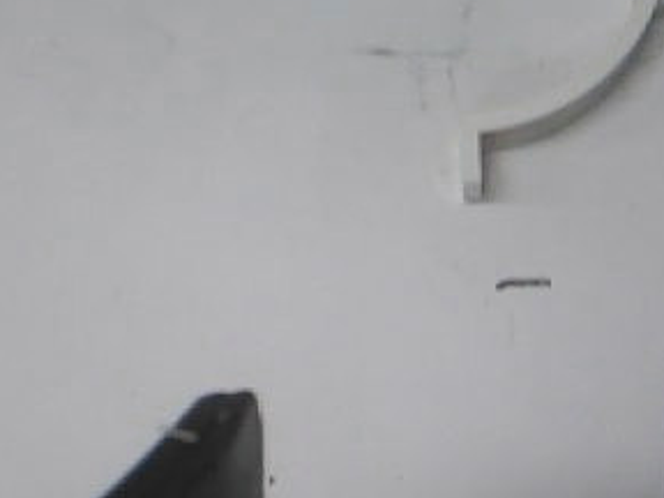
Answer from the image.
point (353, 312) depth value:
32 centimeters
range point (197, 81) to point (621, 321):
14 centimeters
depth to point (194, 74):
34 centimeters
